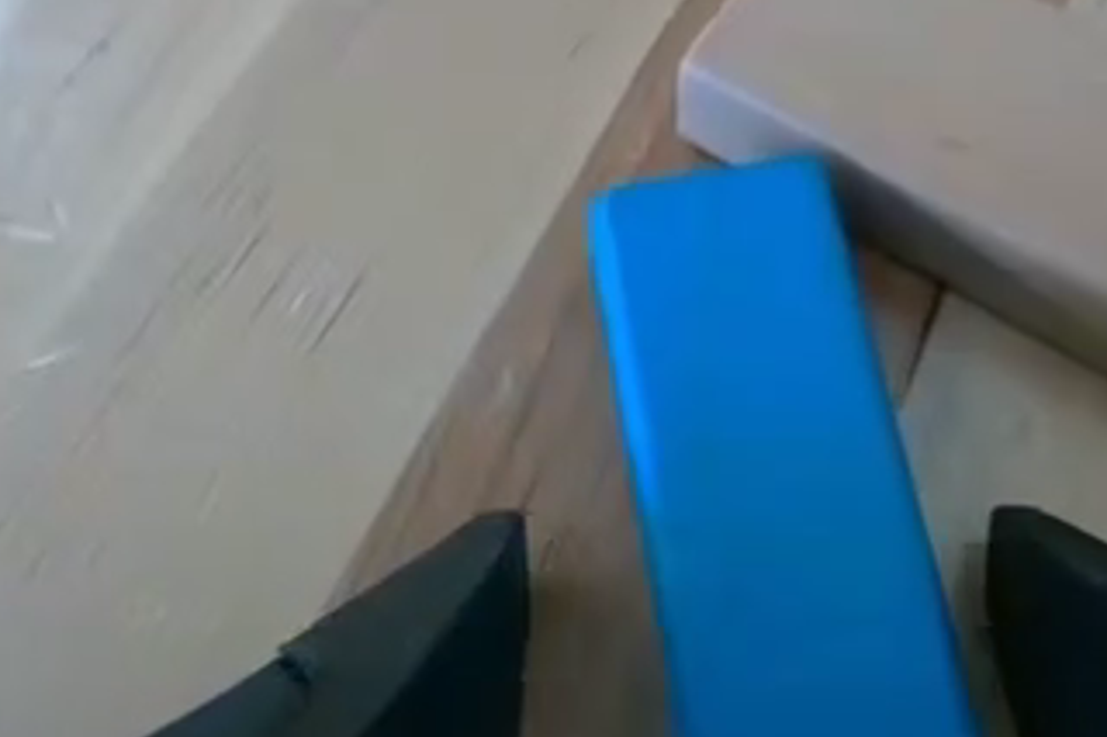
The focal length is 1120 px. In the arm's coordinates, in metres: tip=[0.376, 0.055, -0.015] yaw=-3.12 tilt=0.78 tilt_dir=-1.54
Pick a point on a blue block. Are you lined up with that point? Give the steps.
Blue block: at (790, 572)
Where the gripper would land if it went straight down: (776, 568)
Offset right in the picture ≈ 0.000 m
Offset up in the picture ≈ -0.003 m
Picture right, in the arm's axes = (cos(yaw), sin(yaw)) = (cos(-3.12), sin(-3.12)) = (-1.000, -0.022)
Picture up, in the arm's axes = (-sin(yaw), cos(yaw)) = (0.022, -1.000)
Move = offset right * picture right + offset up * picture up = 0.000 * (-1.000, -0.022) + (-0.003) * (0.022, -1.000) = (0.000, 0.003) m
New position = tip + move = (0.376, 0.055) + (0.000, 0.003) = (0.376, 0.058) m
Length of the move = sqrt(0.000^2 + 0.003^2) = 0.003 m
Lined up (within 0.02 m)? 0.003 < 0.02, so yes
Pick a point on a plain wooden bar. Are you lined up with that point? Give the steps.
Plain wooden bar: at (994, 178)
Where the gripper would land if it went straight down: (776, 568)
Offset right in the picture ≈ 0.023 m
Offset up in the picture ≈ 0.038 m
Picture right, in the arm's axes = (cos(yaw), sin(yaw)) = (cos(-3.12), sin(-3.12)) = (-1.000, -0.022)
Picture up, in the arm's axes = (-sin(yaw), cos(yaw)) = (0.022, -1.000)
Move = offset right * picture right + offset up * picture up = 0.023 * (-1.000, -0.022) + 0.038 * (0.022, -1.000) = (-0.022, -0.039) m
New position = tip + move = (0.376, 0.055) + (-0.022, -0.039) = (0.354, 0.016) m
Length of the move = sqrt((-0.022)^2 + (-0.039)^2) = 0.045 m
Lined up (within 0.02 m)? 0.045 >= 0.02, so no
